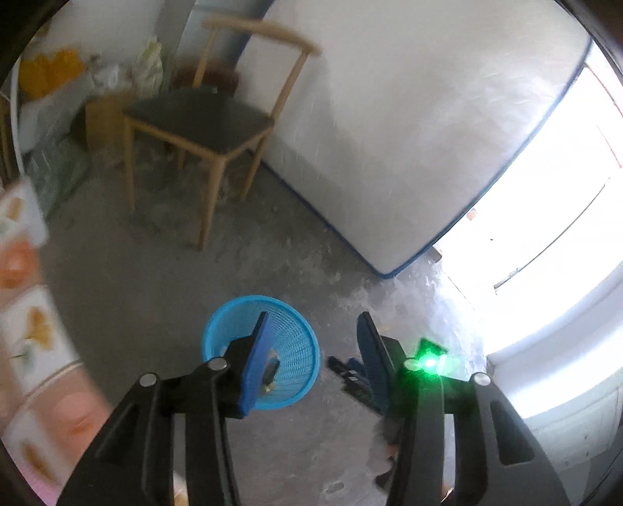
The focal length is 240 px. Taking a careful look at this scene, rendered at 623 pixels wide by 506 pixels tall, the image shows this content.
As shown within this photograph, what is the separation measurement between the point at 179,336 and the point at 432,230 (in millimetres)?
985

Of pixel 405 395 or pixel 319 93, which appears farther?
pixel 319 93

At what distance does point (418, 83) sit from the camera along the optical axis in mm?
653

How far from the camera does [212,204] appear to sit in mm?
598

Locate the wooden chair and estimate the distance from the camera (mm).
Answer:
(203, 124), 499 mm

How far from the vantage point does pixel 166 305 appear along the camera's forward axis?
60.2cm

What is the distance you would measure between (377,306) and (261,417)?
2.153 ft

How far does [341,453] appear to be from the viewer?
0.569 m

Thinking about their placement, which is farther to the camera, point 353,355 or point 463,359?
point 463,359

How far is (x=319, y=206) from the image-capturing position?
113.1 centimetres

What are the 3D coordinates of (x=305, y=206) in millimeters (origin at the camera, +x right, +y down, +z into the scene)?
(-30, -277, 1162)

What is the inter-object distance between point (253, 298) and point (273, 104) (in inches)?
39.24

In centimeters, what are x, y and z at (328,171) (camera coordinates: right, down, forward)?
(7.6, -40.8, 101.9)

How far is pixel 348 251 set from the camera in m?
1.114

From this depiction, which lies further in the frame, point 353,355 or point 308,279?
point 308,279

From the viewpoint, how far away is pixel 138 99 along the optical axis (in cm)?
77.1

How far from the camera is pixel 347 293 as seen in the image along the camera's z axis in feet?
3.152

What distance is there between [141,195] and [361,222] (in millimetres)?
952
